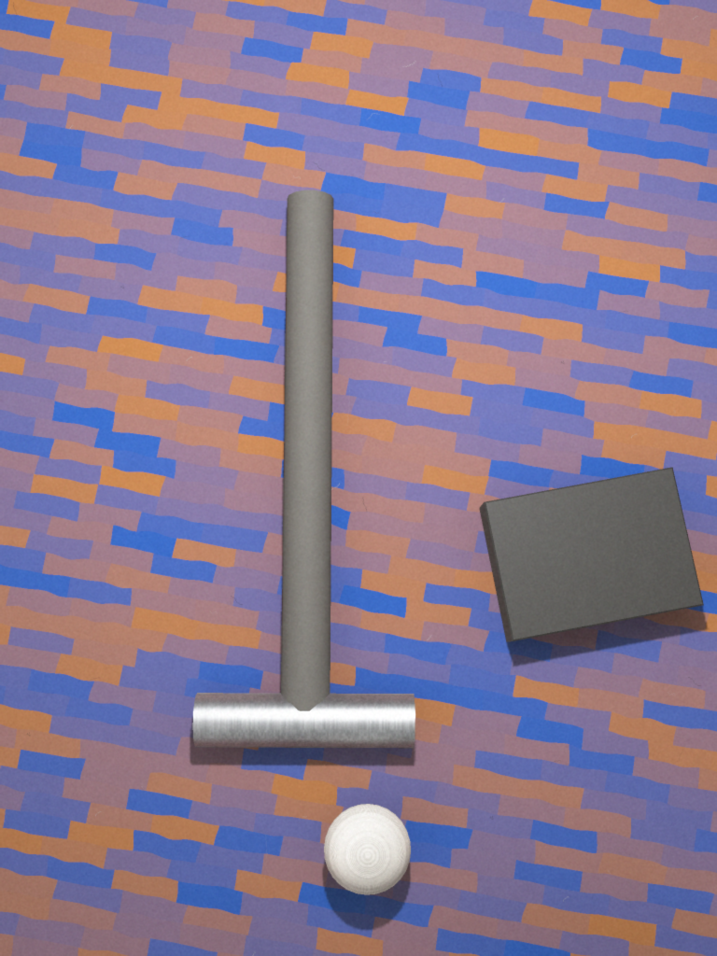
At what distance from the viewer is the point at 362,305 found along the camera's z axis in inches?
26.40

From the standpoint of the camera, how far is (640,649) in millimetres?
645

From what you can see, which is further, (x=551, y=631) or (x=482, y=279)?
(x=482, y=279)

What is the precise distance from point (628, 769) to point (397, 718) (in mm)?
126

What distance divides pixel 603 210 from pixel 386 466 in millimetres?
186

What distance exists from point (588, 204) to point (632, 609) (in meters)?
0.223

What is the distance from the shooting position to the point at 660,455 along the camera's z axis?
0.659 m

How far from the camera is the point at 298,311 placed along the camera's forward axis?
645mm

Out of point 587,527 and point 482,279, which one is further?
point 482,279

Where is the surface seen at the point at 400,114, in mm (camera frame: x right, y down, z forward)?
(24, -202, 686)

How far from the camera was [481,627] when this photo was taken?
64.6 centimetres

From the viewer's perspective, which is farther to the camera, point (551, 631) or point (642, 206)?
point (642, 206)

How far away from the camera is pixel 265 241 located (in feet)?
2.217

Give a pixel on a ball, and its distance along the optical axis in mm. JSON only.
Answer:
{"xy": [367, 849], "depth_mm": 589}

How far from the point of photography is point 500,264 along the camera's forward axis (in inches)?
26.53

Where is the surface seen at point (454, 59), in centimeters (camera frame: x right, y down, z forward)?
(5.3, -23.4, 69.1)

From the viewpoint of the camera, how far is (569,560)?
624mm

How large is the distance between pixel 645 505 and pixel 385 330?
16.6 centimetres

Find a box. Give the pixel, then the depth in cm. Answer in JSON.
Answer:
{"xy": [590, 555], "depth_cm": 62.5}
